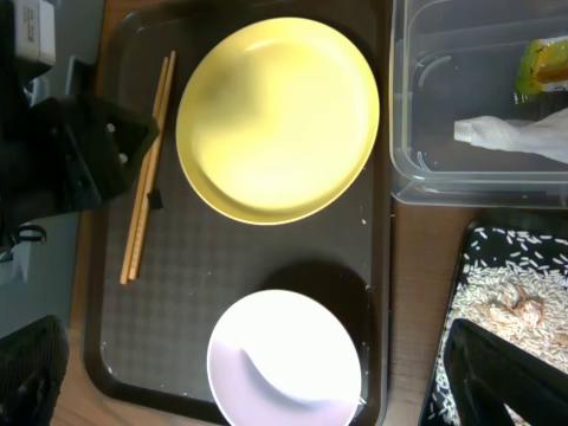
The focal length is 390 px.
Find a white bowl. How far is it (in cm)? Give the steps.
Pixel: (284, 374)
Edges: (207, 357), (357, 357)
Span in pixels = 357 − 207 = 150 px
Actual span ≈ 11.7 cm
Depth = focal length × actual span ÷ span in pixels = 390 × 11.7 ÷ 150 = 30.4 cm
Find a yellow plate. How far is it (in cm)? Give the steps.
Pixel: (276, 129)
Edges: (201, 197), (353, 45)
Span in pixels = √((353 − 201)² + (197 − 45)²) = 215 px
Actual span ≈ 18.6 cm
Depth = focal length × actual span ÷ span in pixels = 390 × 18.6 ÷ 215 = 33.7 cm
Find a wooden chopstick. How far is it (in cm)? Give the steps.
Pixel: (131, 260)
Edges: (128, 280), (170, 53)
Span in pixels = √((170 − 128)² + (280 − 53)²) = 231 px
Actual span ≈ 23.9 cm
Depth = focal length × actual span ÷ span in pixels = 390 × 23.9 ÷ 231 = 40.4 cm
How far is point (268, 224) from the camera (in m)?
0.335
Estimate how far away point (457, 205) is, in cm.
29.4
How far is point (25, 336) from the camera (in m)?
0.081
